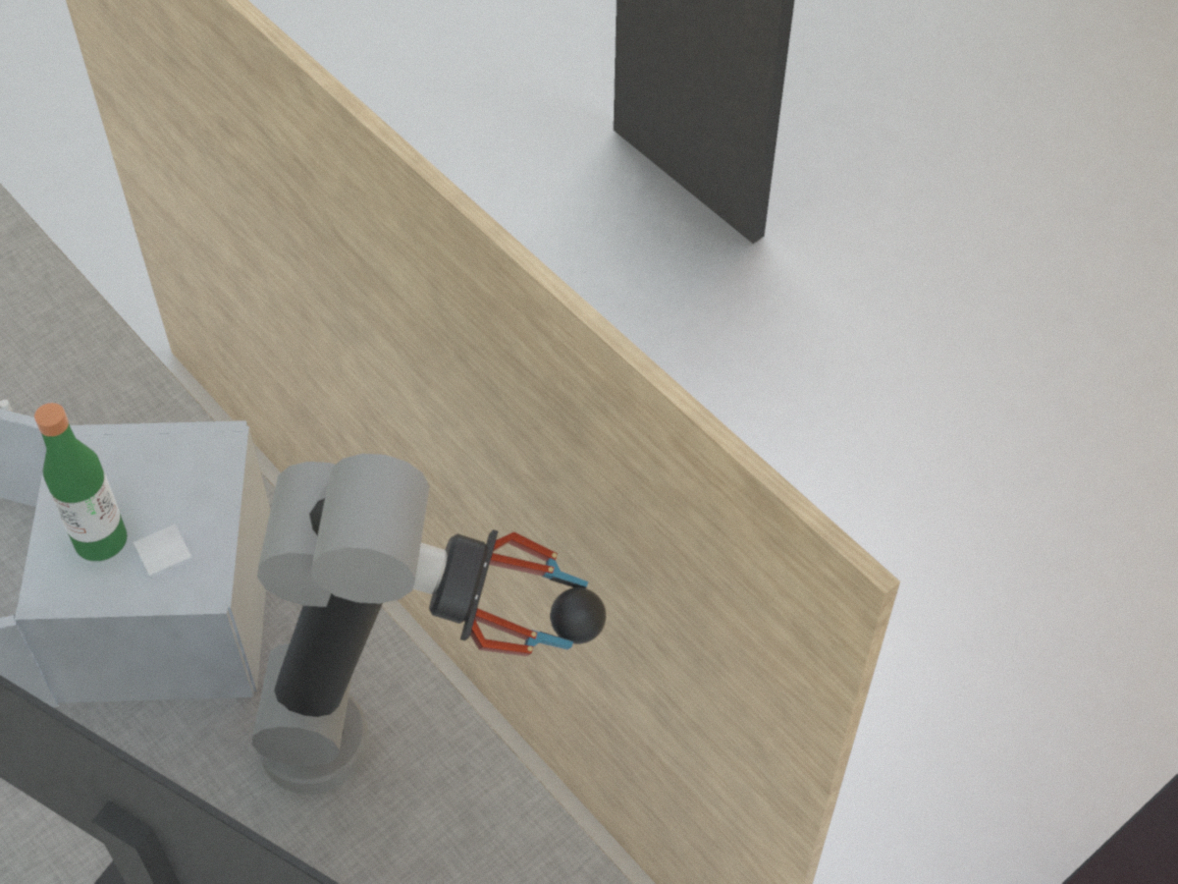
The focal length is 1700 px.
What's the distance from my viewpoint to the tile @ (x=162, y=551), in feet?
Answer:
The camera is 6.2 feet from the tile @ (x=162, y=551).
Taking the ball @ (x=578, y=615) as the closer one, how much farther is pixel (x=724, y=65), in feet?
Answer:
The gap is 4.4 feet.
In this image, is the bottle @ (x=80, y=488) over 10 feet away from the camera? Return a boolean.
Answer:
false
